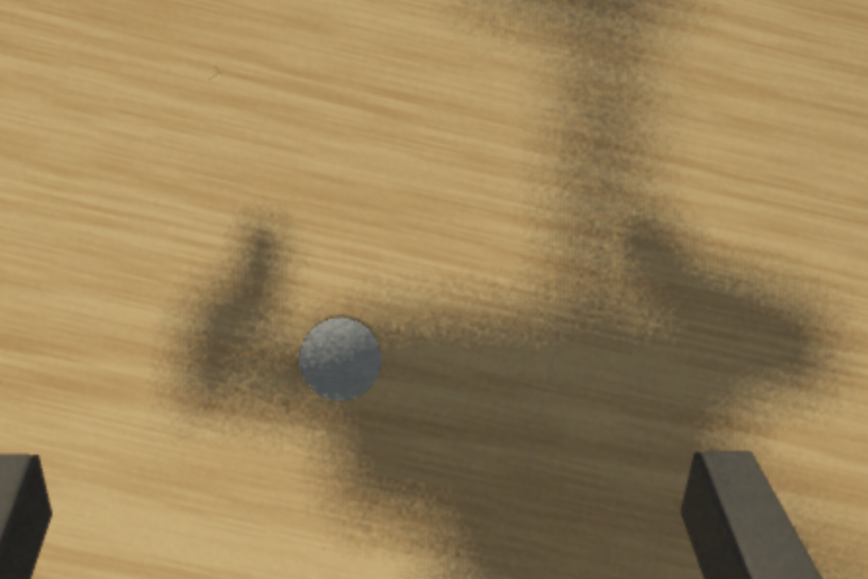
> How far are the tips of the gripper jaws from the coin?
12.3 centimeters.
